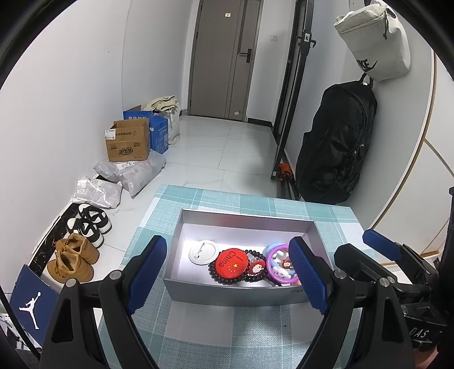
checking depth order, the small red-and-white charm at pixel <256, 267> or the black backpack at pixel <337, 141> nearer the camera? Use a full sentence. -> Comparing how far the small red-and-white charm at pixel <256, 267> and the black backpack at pixel <337, 141> are from the camera, the nearer is the small red-and-white charm.
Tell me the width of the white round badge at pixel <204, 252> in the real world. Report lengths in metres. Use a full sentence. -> To fit around the white round badge at pixel <204, 252>, the fingers should spread 0.042 m.
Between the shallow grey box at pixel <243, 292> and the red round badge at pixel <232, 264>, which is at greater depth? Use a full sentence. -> Of the shallow grey box at pixel <243, 292> and the red round badge at pixel <232, 264>, the one sitting further away is the red round badge.
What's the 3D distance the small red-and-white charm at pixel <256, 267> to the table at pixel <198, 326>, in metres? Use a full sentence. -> The 3D distance between the small red-and-white charm at pixel <256, 267> and the table at pixel <198, 326> comes to 0.101 m.
